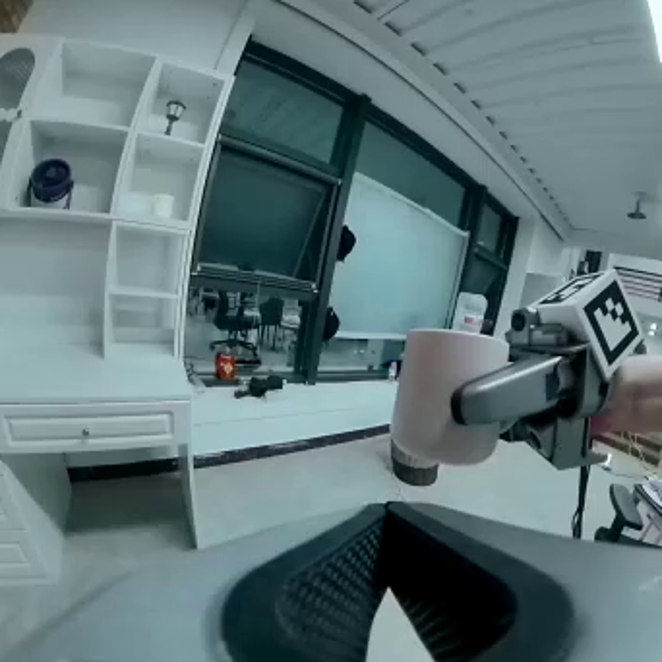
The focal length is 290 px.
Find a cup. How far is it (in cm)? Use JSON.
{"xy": [442, 361], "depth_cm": 19.5}
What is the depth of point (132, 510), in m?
1.09
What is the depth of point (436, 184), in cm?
257.5
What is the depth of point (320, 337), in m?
2.12
